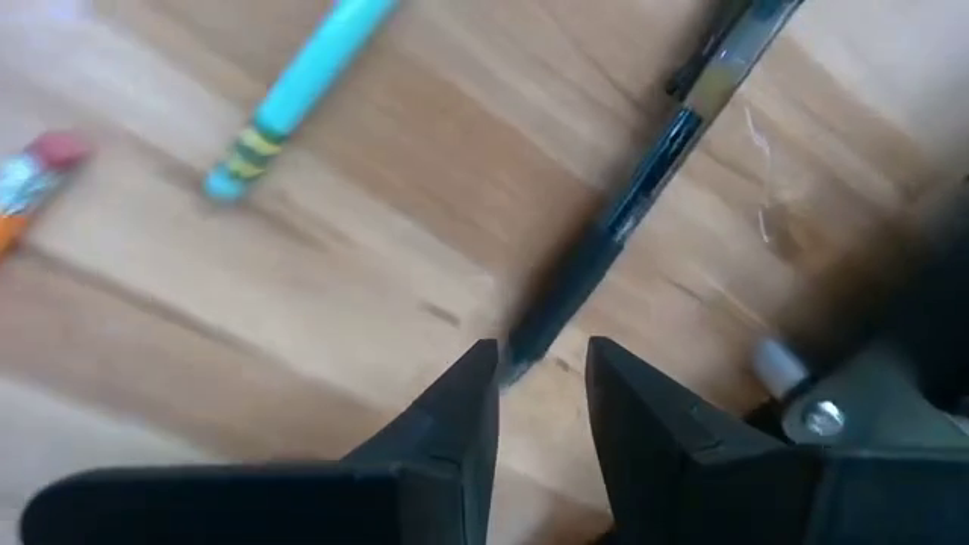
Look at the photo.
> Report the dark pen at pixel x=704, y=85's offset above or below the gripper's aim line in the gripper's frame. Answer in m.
0.057 up
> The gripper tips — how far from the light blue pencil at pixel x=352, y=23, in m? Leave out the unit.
0.079
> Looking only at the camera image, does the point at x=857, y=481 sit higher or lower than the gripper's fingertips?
lower
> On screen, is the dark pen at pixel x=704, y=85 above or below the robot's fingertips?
above
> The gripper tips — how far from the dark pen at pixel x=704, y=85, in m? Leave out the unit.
0.071
